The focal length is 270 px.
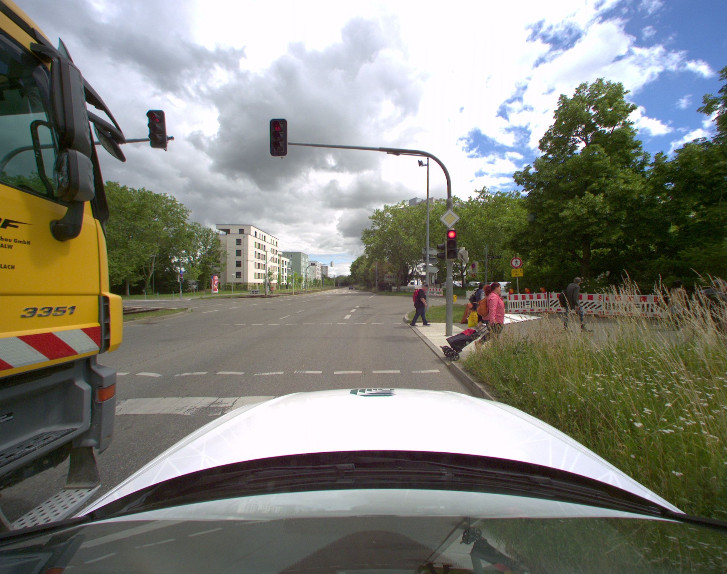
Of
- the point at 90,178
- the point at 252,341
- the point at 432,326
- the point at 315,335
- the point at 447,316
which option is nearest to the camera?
the point at 90,178

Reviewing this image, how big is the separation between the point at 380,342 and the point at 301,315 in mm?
7774

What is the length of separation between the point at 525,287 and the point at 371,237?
3067 cm

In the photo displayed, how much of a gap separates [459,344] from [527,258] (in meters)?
18.2

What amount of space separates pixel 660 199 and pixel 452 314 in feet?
34.6

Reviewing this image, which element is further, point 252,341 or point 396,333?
point 396,333

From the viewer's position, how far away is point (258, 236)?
7886cm

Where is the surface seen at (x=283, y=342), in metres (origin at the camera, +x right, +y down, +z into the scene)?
(-2.35, 1.55, 7.54)

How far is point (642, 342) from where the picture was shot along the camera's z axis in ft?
11.2

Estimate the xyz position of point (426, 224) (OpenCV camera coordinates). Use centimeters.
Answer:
(299, -309, 1401)

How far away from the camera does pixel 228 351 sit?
6.58 metres

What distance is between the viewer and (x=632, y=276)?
1405cm

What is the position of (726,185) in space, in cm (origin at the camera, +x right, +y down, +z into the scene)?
(1434, -394, 1090)

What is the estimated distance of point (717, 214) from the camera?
10119mm

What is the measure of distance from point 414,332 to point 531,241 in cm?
1068

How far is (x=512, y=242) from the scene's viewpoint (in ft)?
53.4

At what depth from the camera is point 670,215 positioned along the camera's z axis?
1292 centimetres

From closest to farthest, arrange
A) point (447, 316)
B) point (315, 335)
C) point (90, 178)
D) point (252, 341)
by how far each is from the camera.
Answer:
point (90, 178) < point (252, 341) < point (315, 335) < point (447, 316)

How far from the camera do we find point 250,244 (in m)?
73.3

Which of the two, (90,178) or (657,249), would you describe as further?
(657,249)

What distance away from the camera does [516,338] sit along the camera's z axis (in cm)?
441

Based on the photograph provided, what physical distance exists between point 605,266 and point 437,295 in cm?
2216

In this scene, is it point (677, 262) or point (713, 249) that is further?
point (677, 262)
